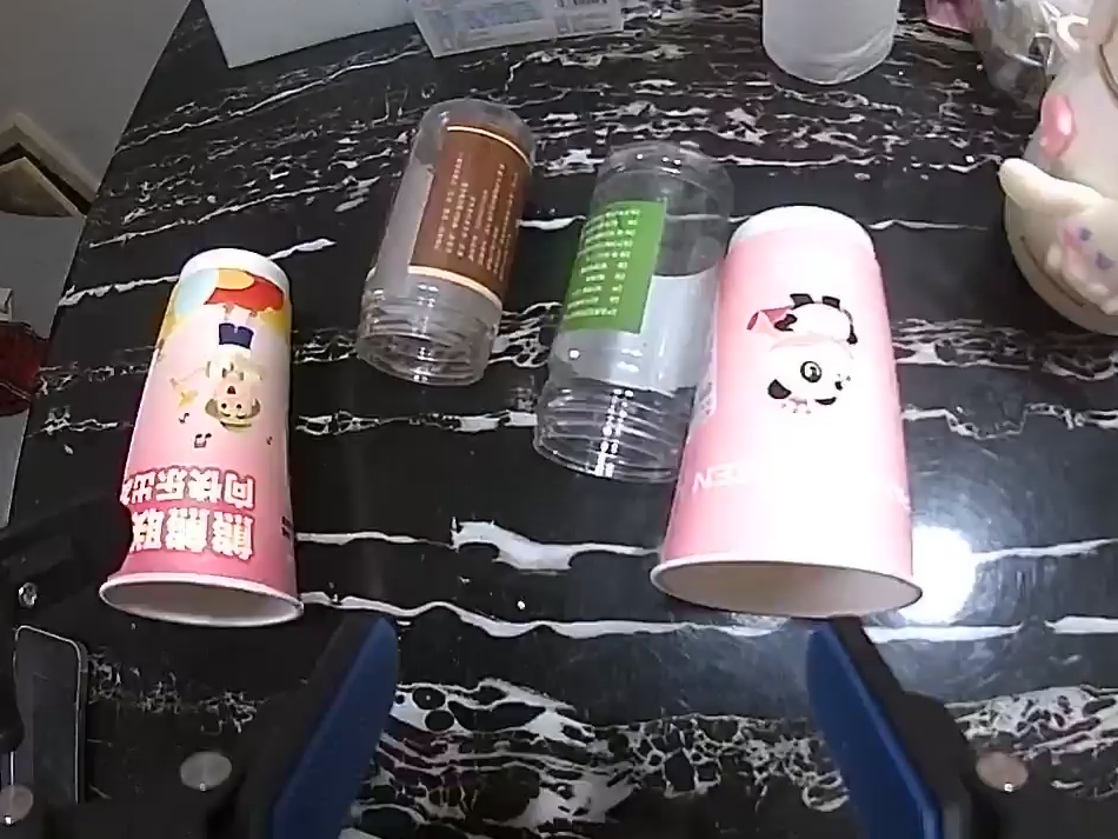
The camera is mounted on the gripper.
Question: For an arm entering from the left edge of the camera's view, which of the pink panda cup or the brown-labelled jar at pixel (x=447, y=254) is first in line?
Answer: the brown-labelled jar

Question: If a robot that mixes up left and right were told to grab the one on the right in this view, which of the pink panda cup or the brown-labelled jar at pixel (x=447, y=254) would it grab?
Answer: the brown-labelled jar

Question: Treated as a south-up map, would the pink panda cup lie to the north of the brown-labelled jar at pixel (x=447, y=254)?
Answer: yes

